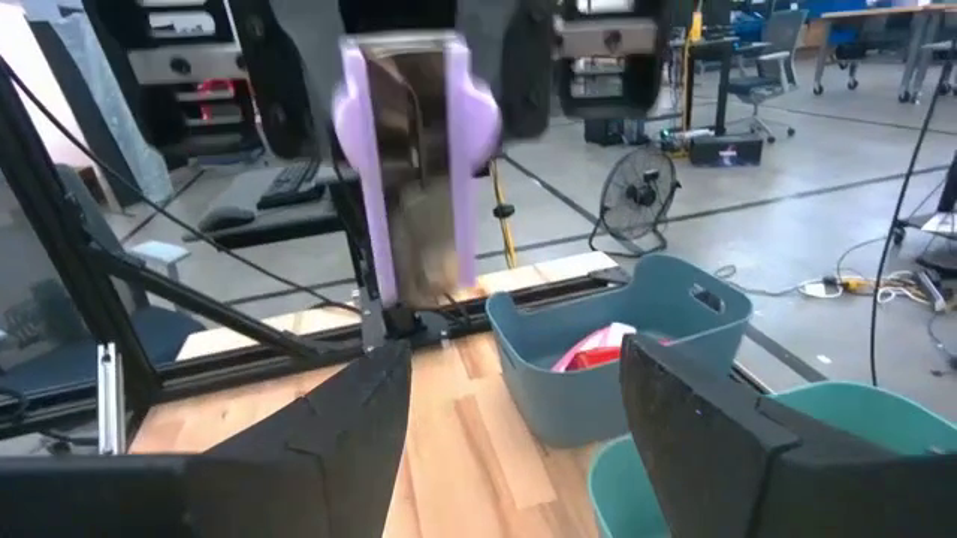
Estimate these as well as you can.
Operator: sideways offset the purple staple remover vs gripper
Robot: 1.1 cm left
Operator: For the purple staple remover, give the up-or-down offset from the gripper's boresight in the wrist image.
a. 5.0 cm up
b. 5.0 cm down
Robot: a
